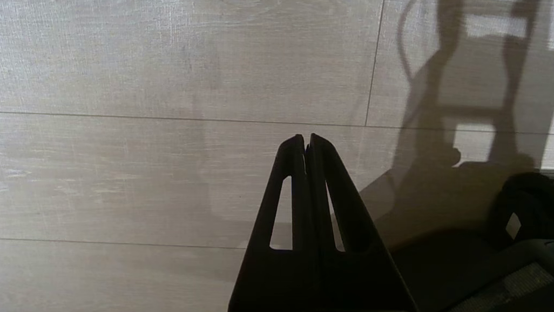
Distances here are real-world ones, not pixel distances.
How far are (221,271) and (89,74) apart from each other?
332 millimetres

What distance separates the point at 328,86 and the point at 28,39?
0.356m

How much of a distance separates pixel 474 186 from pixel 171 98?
1.369 feet

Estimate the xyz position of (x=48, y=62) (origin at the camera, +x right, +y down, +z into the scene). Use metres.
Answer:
(-0.273, -0.112, 0.417)

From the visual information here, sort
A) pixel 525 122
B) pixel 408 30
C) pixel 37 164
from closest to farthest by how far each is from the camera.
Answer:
1. pixel 408 30
2. pixel 525 122
3. pixel 37 164

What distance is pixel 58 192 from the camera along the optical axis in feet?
1.604

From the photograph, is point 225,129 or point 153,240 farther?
point 153,240

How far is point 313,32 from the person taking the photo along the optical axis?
1.315 ft

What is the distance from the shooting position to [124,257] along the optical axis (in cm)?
53.4

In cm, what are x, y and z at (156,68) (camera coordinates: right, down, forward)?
(-14.3, -10.4, 41.8)

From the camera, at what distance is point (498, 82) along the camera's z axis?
0.421 meters

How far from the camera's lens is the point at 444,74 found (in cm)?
41.8

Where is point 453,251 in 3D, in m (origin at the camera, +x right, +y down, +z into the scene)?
(0.234, 0.126, 0.463)

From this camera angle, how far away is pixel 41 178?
0.481 metres

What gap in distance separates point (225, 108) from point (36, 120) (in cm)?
24.6

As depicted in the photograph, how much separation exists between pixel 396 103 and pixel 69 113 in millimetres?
409

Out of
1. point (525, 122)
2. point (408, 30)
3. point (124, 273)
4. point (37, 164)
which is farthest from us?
point (124, 273)

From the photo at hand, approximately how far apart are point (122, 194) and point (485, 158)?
49.3cm

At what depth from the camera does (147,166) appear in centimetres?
47.0

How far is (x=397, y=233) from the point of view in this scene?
50.8 centimetres

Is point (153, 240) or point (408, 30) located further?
point (153, 240)

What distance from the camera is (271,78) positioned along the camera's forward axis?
42.2cm

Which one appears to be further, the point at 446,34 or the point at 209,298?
the point at 209,298
